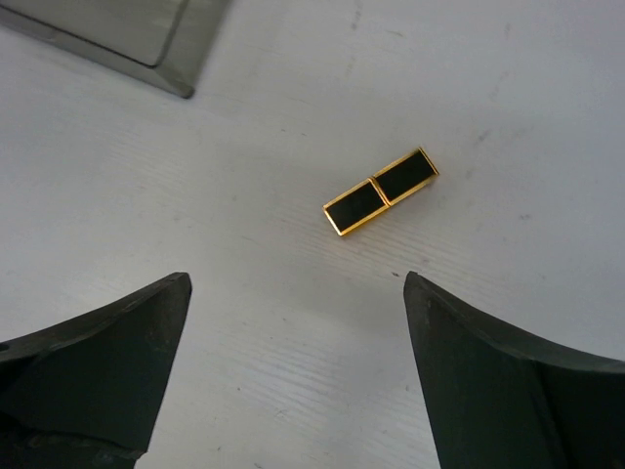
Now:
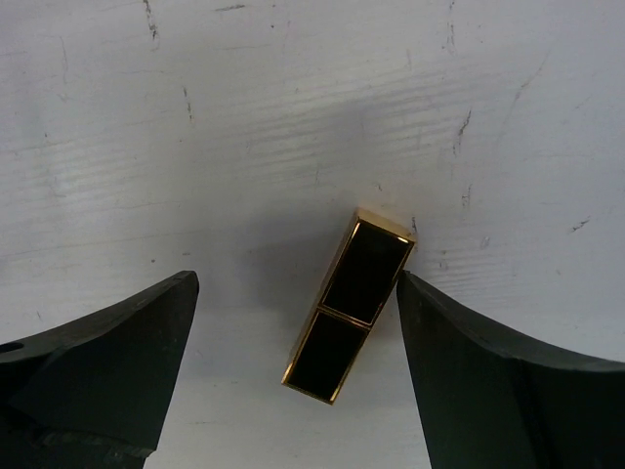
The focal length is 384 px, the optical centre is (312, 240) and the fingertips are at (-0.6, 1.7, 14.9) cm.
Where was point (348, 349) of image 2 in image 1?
[371, 209]
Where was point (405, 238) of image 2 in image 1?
[433, 167]
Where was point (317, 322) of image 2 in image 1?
[364, 186]
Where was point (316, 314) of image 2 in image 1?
[367, 181]
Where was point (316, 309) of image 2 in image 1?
[367, 180]
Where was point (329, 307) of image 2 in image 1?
[375, 181]
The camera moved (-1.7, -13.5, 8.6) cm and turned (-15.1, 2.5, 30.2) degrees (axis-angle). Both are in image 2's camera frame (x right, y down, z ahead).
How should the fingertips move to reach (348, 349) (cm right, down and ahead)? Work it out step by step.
Match in image 1: (371, 209)
Lens distortion: small
Without the rotation = (371, 209) rotated by (15.1, -2.5, -30.2) degrees = (306, 84)
Shift in y = 84 - 349 = -265 px
Pixels from centre = 84 - 240 = -156 px
Depth = (focal length × move down - pixels from centre × move ahead) / shift = (384 × (-13.5) - (-156) × 8.6) / (-265) = (-5184 - (-1341.6)) / (-265) = -3842.4 / (-265) = 14.5 cm
Right of the camera = (x - centre x) × depth / focal length = (348 - 312) × 14.5 / 384 = 1.4 cm
Down from the camera = (y - centre y) × depth / focal length = (349 - 240) × 14.5 / 384 = 4.1 cm
Offset = (right, down, depth) - fingertips = (1.4, 4.1, 14.5) - (-0.6, 1.7, 14.9) = (2.0, 2.4, -0.4) cm
Between the fingers? maybe
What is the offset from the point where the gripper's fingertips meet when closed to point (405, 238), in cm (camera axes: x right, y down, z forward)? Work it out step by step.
Match in image 1: (433, 167)
Lens distortion: small
Without the rotation = (433, 167) rotated by (15.1, -2.5, -30.2) degrees = (342, 6)
Shift in y = 6 - 238 = -232 px
Pixels from centre = 6 - 240 = -234 px
Depth = (focal length × move down - pixels from centre × move ahead) / shift = (384 × (-13.5) - (-234) × 8.6) / (-232) = (-5184 - (-2012.4)) / (-232) = -3171.6 / (-232) = 13.7 cm
Right of the camera = (x - centre x) × depth / focal length = (405 - 312) × 13.7 / 384 = 3.3 cm
Down from the camera = (y - centre y) × depth / focal length = (238 - 240) × 13.7 / 384 = -0.1 cm
Offset = (right, down, depth) - fingertips = (3.3, -0.1, 13.7) - (-0.6, 1.7, 14.9) = (3.9, -1.8, -1.2) cm
Between the fingers? no
